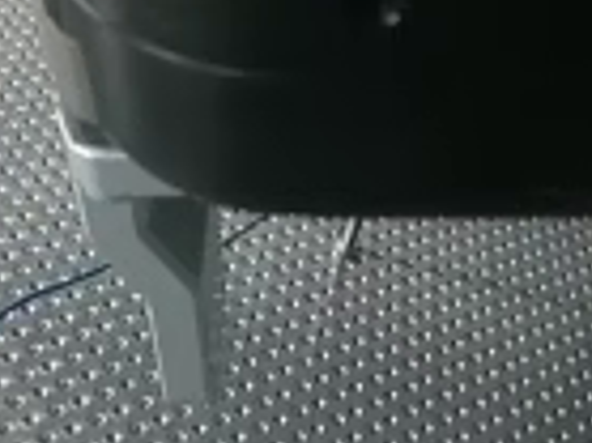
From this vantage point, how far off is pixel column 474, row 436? 68.9 centimetres
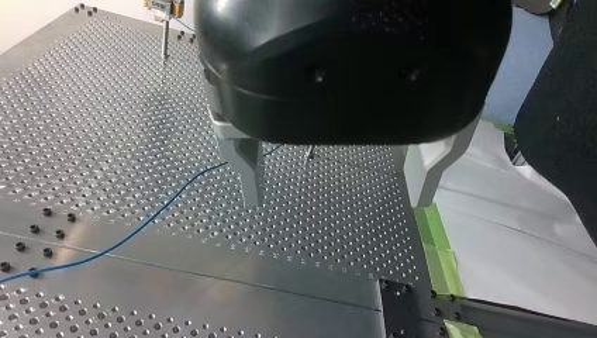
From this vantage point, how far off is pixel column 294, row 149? 80.1 centimetres
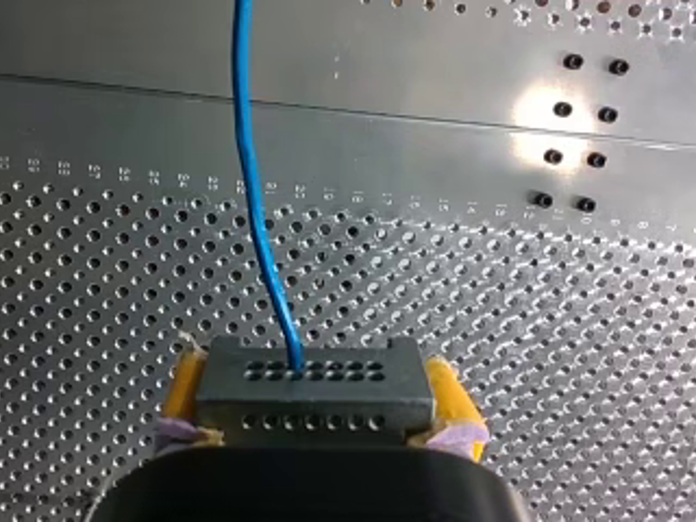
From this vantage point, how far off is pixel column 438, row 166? 45.0 centimetres
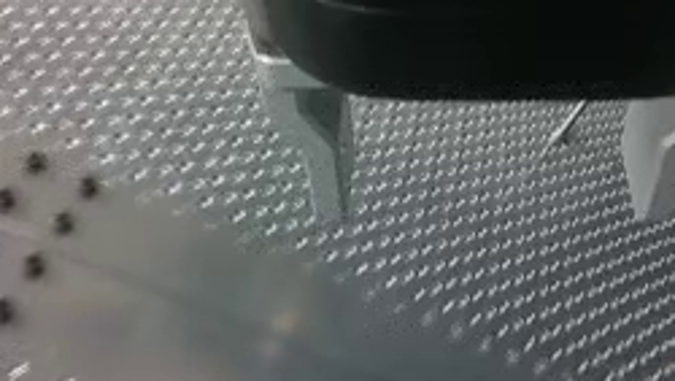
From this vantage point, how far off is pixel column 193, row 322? 42.9 centimetres
